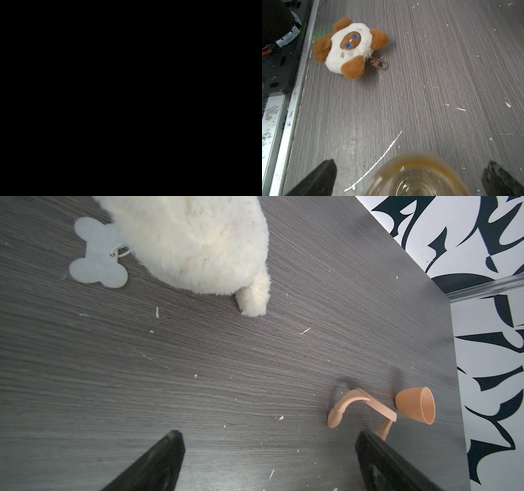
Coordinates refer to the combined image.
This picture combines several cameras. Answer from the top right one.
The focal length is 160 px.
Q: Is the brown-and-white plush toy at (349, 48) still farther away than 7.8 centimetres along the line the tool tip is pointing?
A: yes
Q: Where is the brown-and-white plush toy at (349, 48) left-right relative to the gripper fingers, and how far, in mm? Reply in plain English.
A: With respect to the gripper tips, the lateral displacement of the brown-and-white plush toy at (349, 48) is 80 millimetres to the left.
